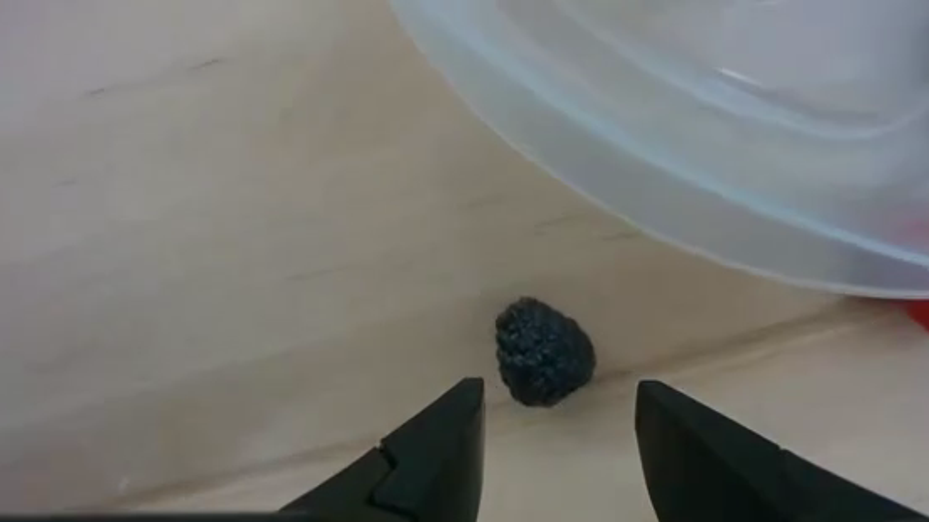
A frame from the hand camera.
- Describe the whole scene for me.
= A small, dark, bumpy lump that looks like a berry sits on a pale wooden surface, with two black gripper fingers below it. A translucent, whitish round item with a curved rim fills the upper right corner. A bit of something red shows at the right edge.
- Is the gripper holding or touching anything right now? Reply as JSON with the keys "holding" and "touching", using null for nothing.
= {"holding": null, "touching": null}
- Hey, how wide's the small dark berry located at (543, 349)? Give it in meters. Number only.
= 0.025
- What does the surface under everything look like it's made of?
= It looks like it's made of pale wood.
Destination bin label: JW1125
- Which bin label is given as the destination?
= JW1125
